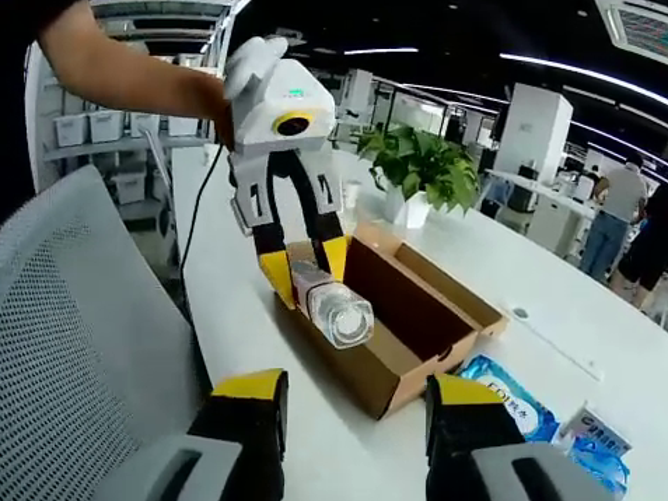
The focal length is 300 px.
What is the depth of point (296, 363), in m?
0.365
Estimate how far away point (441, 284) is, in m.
0.571
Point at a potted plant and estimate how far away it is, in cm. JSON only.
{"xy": [427, 172], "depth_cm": 78.7}
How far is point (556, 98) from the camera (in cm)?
406.0
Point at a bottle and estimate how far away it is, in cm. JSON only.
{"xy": [332, 305], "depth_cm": 16.8}
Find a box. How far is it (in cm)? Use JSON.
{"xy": [432, 319], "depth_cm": 41.5}
